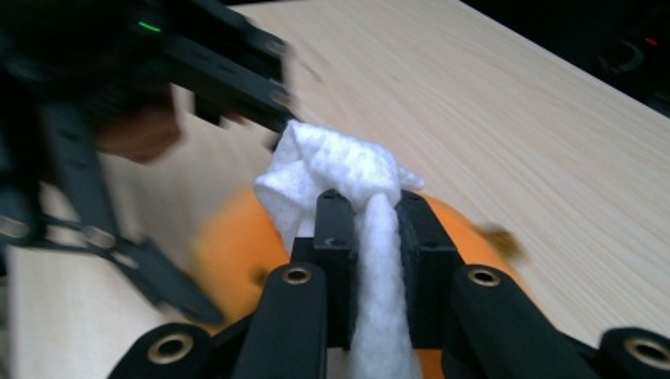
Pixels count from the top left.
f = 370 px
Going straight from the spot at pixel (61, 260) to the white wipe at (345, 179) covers 20.1 centimetres.
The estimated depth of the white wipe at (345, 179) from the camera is 10.0 centimetres.
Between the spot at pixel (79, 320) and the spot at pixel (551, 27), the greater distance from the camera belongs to the spot at pixel (551, 27).
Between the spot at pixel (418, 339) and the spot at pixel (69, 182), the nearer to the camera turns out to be the spot at pixel (418, 339).
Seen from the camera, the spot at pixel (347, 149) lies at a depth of 10.9 centimetres.
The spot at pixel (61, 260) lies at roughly 21.0 centimetres from the camera.
